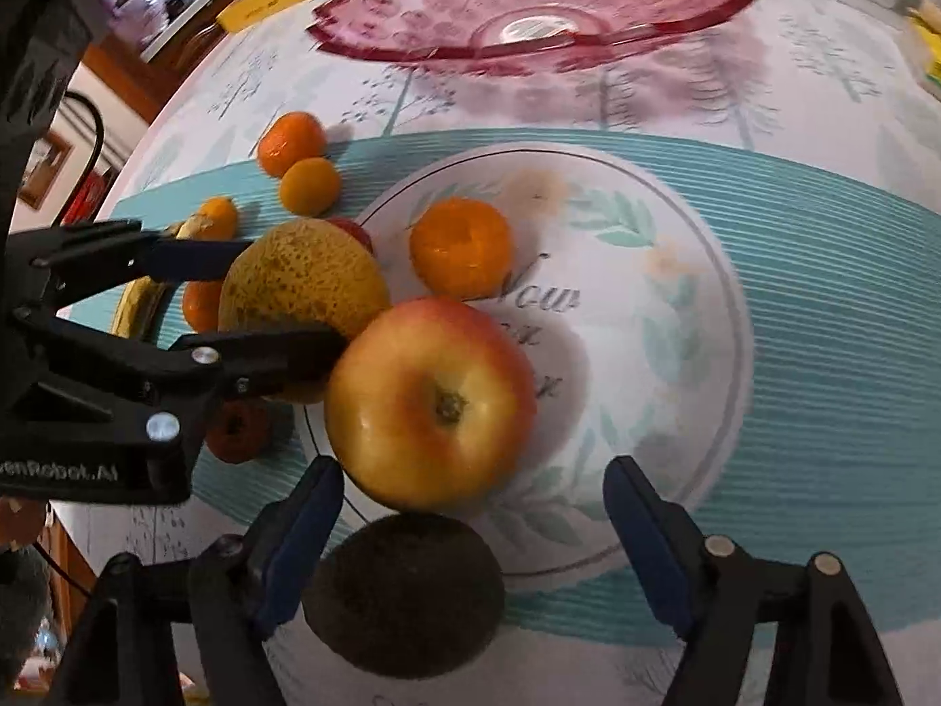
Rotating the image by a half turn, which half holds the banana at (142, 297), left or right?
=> right
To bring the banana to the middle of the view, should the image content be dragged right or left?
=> right
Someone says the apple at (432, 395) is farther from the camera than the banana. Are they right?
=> no
